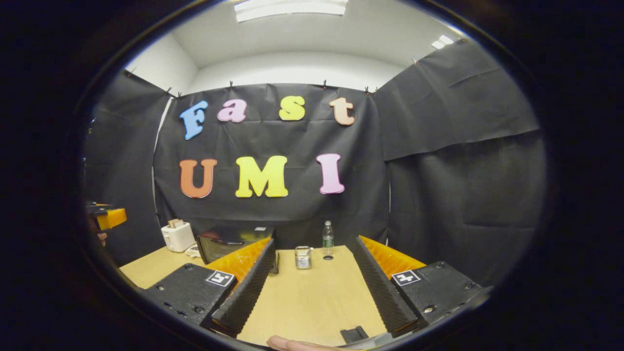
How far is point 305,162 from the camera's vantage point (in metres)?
1.064

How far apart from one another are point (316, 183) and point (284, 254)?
56.3 centimetres

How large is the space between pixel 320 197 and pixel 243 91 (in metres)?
1.183

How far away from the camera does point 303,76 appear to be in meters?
1.241

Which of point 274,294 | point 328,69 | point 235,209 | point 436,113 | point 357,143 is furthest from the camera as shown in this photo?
point 328,69

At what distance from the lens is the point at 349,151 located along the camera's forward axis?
1.092 meters

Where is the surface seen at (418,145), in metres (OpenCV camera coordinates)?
(0.663, -0.243, 0.802)

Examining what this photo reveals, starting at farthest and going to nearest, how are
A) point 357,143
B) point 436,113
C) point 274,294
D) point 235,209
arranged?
point 357,143 → point 235,209 → point 436,113 → point 274,294

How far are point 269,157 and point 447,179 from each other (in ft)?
3.671

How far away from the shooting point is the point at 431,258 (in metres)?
0.625

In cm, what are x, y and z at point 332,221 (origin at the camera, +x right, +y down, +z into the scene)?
(13.5, 33.3, 104.1)

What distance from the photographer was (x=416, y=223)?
813 mm

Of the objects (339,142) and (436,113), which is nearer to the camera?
(436,113)

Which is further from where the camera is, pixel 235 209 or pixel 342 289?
pixel 235 209

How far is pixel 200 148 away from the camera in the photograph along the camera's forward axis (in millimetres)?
930

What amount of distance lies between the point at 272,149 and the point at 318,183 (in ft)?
1.363

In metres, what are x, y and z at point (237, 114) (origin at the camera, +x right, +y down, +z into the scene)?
(-0.578, -0.562, 1.013)

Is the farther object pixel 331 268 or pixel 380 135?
pixel 380 135

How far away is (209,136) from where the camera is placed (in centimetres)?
95.3

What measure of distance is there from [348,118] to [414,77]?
67.8cm

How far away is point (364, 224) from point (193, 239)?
122.6 cm

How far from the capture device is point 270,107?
1.082 meters

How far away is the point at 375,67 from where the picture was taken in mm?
1452
